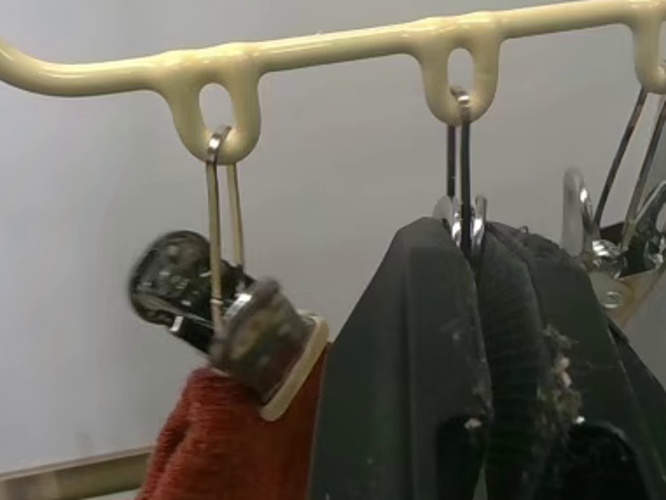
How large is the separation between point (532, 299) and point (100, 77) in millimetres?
73

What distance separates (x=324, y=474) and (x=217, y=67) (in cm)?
6.7

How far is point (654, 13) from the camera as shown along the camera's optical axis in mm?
114

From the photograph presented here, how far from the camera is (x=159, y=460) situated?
0.113 metres

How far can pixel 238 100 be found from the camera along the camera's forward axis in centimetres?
11.2

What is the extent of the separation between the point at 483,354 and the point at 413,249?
20mm

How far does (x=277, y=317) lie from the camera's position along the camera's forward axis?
0.104m

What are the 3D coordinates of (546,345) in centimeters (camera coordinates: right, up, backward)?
(2.2, -1.0, -6.9)

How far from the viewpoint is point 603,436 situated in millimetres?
61

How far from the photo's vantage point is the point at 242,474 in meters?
0.109

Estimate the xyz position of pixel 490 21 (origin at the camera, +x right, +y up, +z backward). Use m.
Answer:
(0.025, 0.037, -0.108)

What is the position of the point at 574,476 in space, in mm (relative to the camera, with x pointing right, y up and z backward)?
(22, -21, -63)

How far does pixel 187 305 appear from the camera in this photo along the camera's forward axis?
4.26 inches

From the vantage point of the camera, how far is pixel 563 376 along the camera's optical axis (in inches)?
2.59

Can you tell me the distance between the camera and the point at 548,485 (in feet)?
0.210
